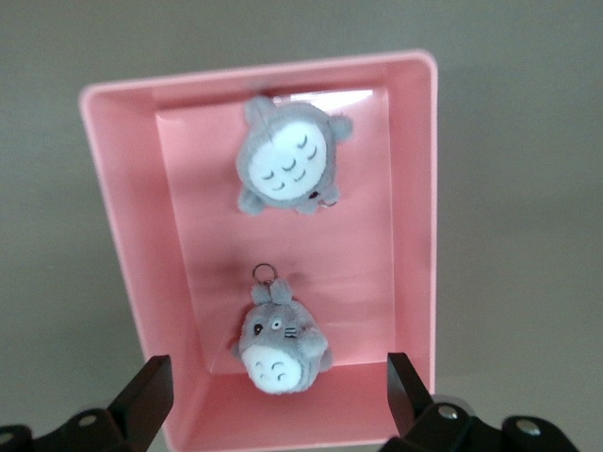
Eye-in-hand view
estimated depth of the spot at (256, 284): 38.0 cm.
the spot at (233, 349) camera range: 40.8 cm.
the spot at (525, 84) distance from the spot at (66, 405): 60.9 cm.
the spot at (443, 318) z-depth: 40.0 cm.
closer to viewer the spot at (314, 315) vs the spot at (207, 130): The spot at (207, 130).
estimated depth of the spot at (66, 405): 43.7 cm.
